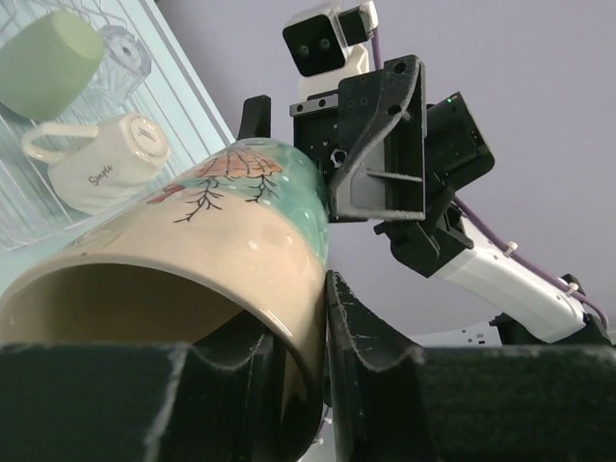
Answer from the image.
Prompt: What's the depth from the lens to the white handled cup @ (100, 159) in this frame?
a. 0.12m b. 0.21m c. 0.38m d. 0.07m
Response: c.

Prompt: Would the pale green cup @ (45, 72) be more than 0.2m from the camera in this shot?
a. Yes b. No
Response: a.

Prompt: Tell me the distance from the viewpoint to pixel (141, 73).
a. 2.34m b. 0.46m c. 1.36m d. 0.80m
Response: b.

